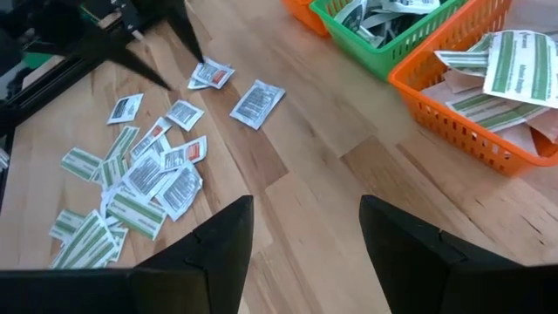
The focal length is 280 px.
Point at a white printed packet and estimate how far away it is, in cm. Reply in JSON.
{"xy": [256, 104], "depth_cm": 32.6}
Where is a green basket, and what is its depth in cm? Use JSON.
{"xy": [380, 59], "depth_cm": 23.3}
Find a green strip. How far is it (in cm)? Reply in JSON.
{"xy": [134, 205], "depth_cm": 32.3}
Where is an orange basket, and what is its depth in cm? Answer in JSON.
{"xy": [477, 20], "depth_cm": 22.4}
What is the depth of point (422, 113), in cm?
21.9
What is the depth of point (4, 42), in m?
0.16
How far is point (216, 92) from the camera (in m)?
0.37
